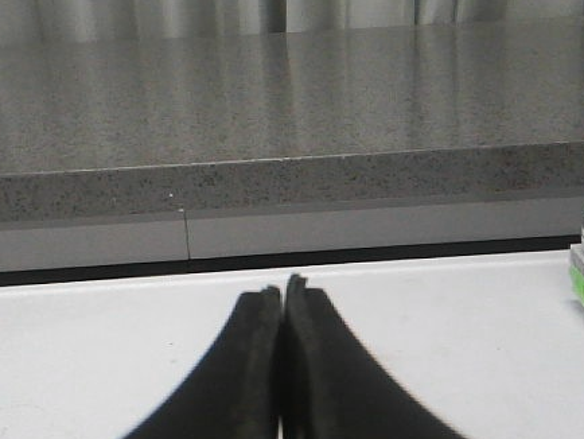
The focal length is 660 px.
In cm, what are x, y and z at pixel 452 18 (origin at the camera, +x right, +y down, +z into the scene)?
(28.0, -35.0, 113.9)

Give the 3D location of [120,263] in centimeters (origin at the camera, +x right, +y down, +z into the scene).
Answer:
(-14.3, 3.6, 55.0)

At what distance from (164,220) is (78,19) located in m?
0.690

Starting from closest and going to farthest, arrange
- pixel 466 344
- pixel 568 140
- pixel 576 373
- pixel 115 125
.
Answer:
1. pixel 576 373
2. pixel 466 344
3. pixel 568 140
4. pixel 115 125

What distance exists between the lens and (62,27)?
109.8 centimetres

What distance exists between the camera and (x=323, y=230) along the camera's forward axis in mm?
546

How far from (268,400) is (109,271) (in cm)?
48.8

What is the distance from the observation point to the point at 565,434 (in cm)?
37.0

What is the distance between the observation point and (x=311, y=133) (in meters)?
0.563

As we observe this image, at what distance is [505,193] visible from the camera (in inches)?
20.82

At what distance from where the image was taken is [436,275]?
0.527 metres

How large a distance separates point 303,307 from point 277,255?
446 mm

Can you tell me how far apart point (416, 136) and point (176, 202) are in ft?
0.664

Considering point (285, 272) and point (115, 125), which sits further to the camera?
point (115, 125)

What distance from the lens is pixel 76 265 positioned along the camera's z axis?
0.545 m

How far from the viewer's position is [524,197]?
1.759 feet

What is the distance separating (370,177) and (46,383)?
0.271 metres

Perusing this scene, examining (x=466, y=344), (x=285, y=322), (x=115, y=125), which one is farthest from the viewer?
(x=115, y=125)

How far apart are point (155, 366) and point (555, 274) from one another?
0.310 meters

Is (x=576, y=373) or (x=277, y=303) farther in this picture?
(x=576, y=373)

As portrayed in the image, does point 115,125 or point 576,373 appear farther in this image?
point 115,125

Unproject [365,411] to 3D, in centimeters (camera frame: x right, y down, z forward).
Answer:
(0.9, 2.2, 7.9)

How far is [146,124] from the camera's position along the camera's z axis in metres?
0.612
